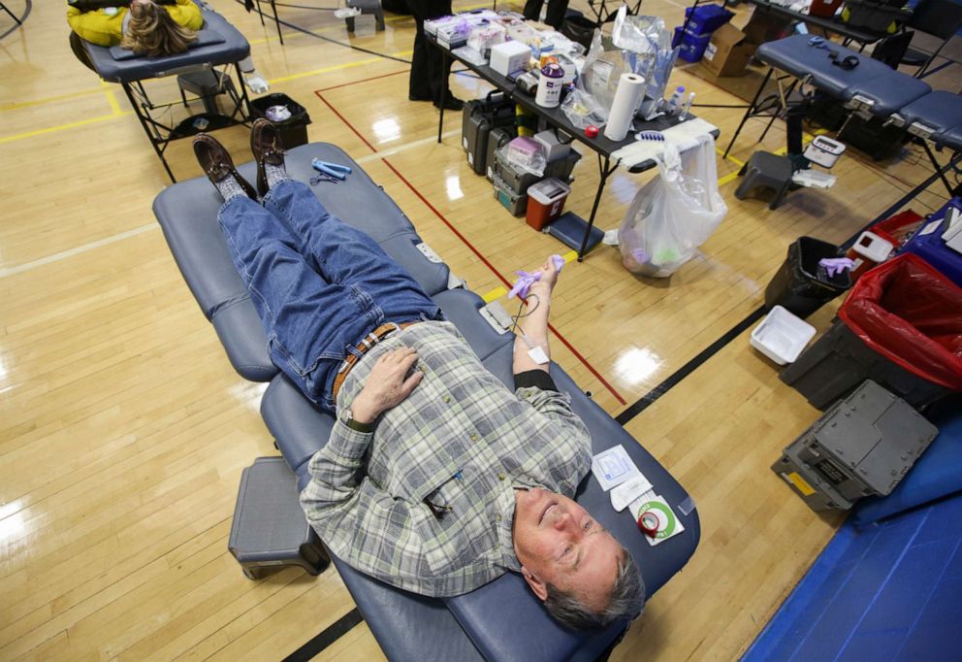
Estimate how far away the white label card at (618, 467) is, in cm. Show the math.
Endpoints: (595, 477), (631, 458)
True span ≈ 13.7 cm
Span in pixels = √((631 − 595)² + (477 − 458)²) = 41 px
Focal length ≈ 440 px
Distance = focal length × true span / span in pixels = 440 × 13.7 / 41 = 147.0 cm
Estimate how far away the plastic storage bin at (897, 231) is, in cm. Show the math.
Endpoints: (869, 231), (926, 218)
True span ≈ 37.4 cm
Span in pixels = √((926 − 869)² + (231 − 218)²) = 58 px
Distance = focal length × true span / span in pixels = 440 × 37.4 / 58 = 283.7 cm
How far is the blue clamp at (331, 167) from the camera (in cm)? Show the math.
Endpoints: (311, 163), (351, 174)
True span ≈ 21.0 cm
Span in pixels = √((351 − 311)² + (174 − 163)²) = 41 px
Distance = focal length × true span / span in pixels = 440 × 21.0 / 41 = 225.4 cm
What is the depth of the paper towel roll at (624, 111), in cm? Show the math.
Endpoints: (635, 73), (613, 141)
True span ≈ 35.2 cm
Span in pixels = √((635 − 613)² + (141 − 73)²) = 71 px
Distance = focal length × true span / span in pixels = 440 × 35.2 / 71 = 218.1 cm
